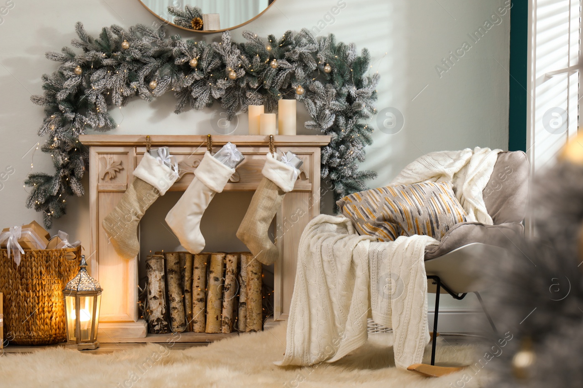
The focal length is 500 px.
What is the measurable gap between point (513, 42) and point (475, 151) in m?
0.89

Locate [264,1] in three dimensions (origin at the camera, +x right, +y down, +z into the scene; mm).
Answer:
(-147, -1063, 2784)

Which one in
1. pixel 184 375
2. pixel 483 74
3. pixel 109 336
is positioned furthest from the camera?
pixel 483 74

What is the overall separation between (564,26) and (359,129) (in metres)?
1.10

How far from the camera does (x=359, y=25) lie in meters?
2.84

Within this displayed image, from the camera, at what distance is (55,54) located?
2653mm

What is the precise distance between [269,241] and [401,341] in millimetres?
931

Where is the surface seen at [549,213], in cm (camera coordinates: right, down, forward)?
(18, 1, 35)

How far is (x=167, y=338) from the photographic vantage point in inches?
95.6

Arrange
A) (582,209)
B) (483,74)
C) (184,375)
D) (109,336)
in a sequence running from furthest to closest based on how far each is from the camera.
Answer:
1. (483,74)
2. (109,336)
3. (184,375)
4. (582,209)

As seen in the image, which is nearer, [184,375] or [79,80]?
[184,375]

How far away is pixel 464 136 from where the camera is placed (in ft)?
9.43

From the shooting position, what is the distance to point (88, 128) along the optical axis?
8.85ft

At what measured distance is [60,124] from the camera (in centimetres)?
263

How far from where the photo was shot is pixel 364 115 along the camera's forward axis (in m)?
2.69

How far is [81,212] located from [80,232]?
0.37ft

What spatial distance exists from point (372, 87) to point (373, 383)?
164cm

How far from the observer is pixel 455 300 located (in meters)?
2.74

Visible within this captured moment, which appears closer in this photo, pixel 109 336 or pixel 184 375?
pixel 184 375

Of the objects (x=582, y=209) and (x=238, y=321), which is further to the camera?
(x=238, y=321)

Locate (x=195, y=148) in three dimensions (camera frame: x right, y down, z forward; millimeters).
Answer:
(-473, -223, 2492)

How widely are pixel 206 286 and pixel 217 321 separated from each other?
19cm

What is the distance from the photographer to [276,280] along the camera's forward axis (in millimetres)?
2488
